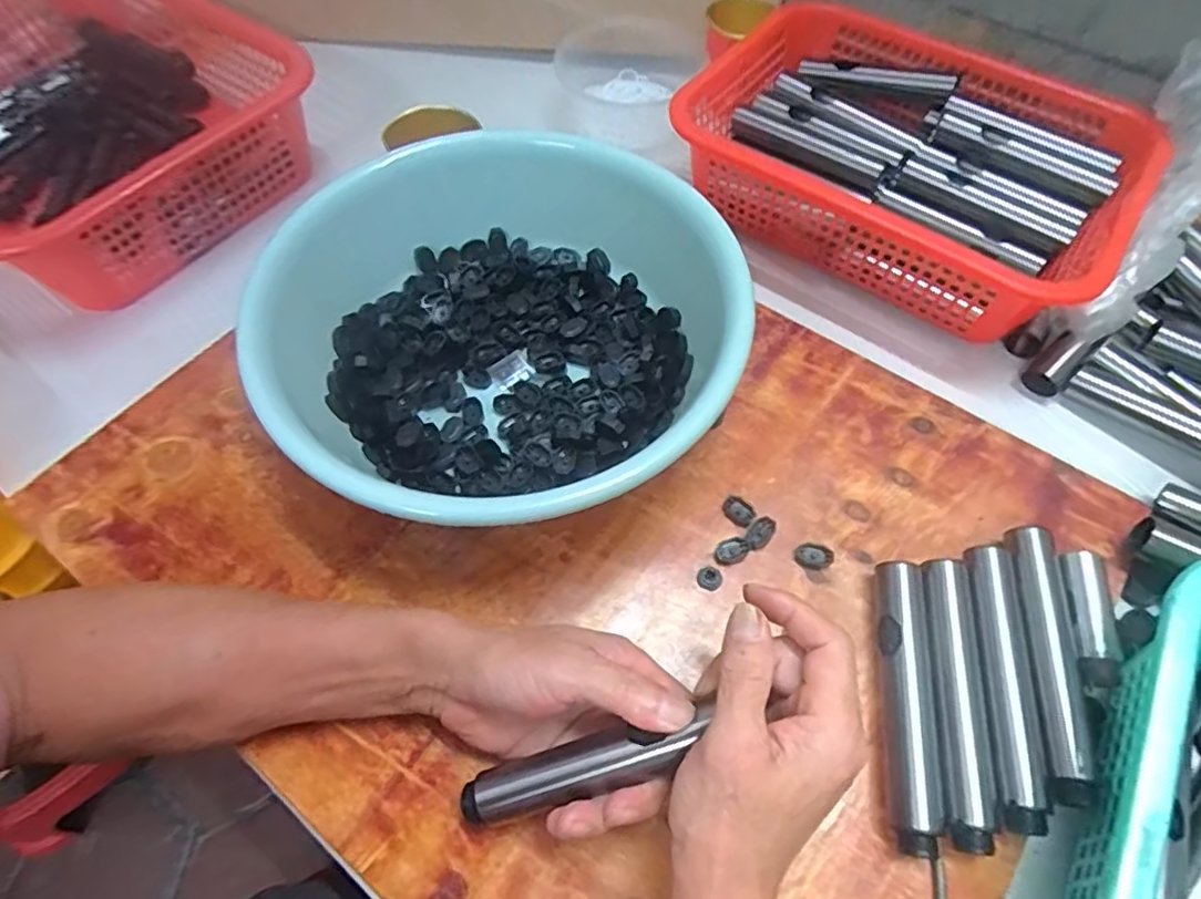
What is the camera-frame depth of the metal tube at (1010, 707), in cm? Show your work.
Edge pixels: (987, 546), (1030, 835)
True size across the view ≈ 16.6 cm
Size in pixels = sqrt((1030 - 987)^2 + (835 - 546)^2) = 292 px
Focal length ≈ 650 px
Depth = focal length * true size / size in pixels = 650 * 16.6 / 292 = 37.0 cm
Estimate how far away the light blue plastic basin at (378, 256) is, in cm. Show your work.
Edge pixels: (236, 329), (754, 329)
True size across the view ≈ 35.2 cm
Size in pixels = 754 - 236 = 518 px
Depth = focal length * true size / size in pixels = 650 * 35.2 / 518 = 44.2 cm
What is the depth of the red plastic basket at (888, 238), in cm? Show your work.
Edge pixels: (702, 69), (1120, 267)
True size across the view ≈ 38.7 cm
Size in pixels = sqrt((1120 - 702)^2 + (267 - 69)^2) = 463 px
Depth = focal length * true size / size in pixels = 650 * 38.7 / 463 = 54.3 cm
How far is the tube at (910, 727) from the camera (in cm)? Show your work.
Edge pixels: (900, 561), (919, 858)
True size across the view ≈ 16.6 cm
Size in pixels = sqrt((919 - 900)^2 + (858 - 561)^2) = 298 px
Depth = focal length * true size / size in pixels = 650 * 16.6 / 298 = 36.2 cm
